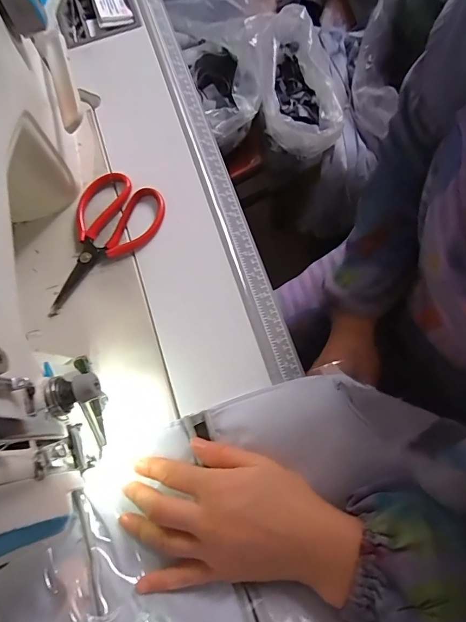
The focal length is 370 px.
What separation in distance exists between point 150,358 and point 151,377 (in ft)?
0.06

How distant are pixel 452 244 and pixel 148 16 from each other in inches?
18.96

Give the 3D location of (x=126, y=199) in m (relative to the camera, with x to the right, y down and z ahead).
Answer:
(-0.115, -0.120, 0.413)

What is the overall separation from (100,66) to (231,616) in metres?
0.59

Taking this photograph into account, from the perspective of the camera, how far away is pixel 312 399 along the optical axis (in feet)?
1.11

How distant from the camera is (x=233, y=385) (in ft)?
1.13

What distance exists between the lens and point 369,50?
0.79 metres

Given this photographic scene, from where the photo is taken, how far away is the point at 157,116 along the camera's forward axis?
0.45m

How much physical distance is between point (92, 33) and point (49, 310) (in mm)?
372

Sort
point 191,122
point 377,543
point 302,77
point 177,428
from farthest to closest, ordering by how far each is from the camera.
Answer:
point 302,77 > point 191,122 > point 177,428 > point 377,543

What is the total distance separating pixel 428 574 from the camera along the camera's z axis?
22.1 centimetres

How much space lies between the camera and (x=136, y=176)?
1.370 feet

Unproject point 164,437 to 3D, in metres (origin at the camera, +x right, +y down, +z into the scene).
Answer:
(-0.062, 0.116, 0.334)

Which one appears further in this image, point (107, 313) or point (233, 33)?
point (233, 33)

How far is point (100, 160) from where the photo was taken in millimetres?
446

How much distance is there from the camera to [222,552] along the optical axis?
10.32 inches

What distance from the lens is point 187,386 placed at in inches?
13.75

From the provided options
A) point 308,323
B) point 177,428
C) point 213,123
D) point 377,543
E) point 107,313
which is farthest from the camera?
point 213,123

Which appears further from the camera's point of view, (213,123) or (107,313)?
(213,123)

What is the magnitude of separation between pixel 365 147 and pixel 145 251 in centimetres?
63.9

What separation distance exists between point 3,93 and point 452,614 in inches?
21.86

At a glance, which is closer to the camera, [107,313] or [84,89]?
[107,313]

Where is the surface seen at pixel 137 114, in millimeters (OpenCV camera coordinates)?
(-112, -230, 454)
